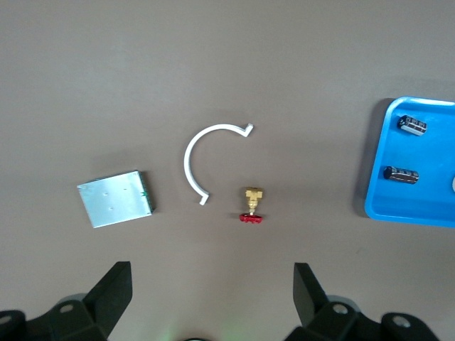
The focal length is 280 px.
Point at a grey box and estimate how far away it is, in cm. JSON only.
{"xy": [114, 199], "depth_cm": 57.7}
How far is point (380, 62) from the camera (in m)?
0.556
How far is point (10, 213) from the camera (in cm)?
61.6
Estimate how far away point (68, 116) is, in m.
0.570
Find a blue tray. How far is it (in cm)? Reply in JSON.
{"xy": [425, 202], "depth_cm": 62.3}
